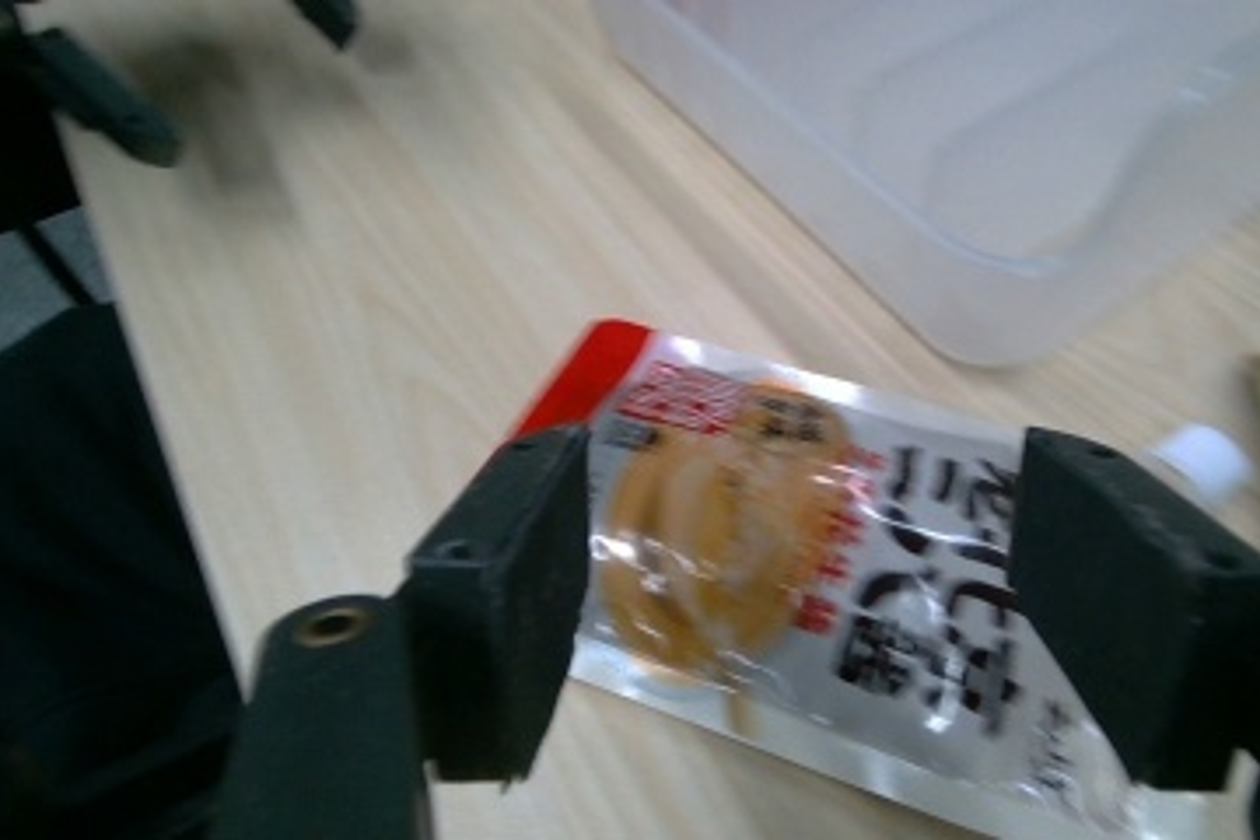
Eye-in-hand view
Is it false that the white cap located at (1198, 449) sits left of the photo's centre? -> Yes
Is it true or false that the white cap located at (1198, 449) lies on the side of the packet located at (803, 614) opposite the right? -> False
